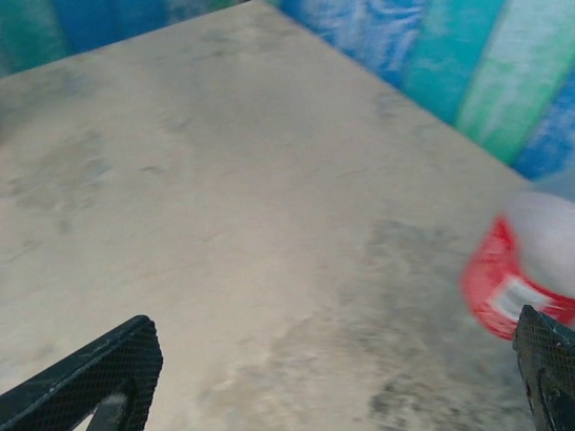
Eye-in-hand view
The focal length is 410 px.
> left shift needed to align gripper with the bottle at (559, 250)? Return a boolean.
false
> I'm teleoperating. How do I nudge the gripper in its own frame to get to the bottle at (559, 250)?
117 mm to the right, 52 mm down, 108 mm forward
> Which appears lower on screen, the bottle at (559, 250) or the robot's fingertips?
the robot's fingertips
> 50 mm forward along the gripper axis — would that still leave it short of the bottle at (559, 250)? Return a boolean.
true
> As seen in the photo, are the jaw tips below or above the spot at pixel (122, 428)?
above
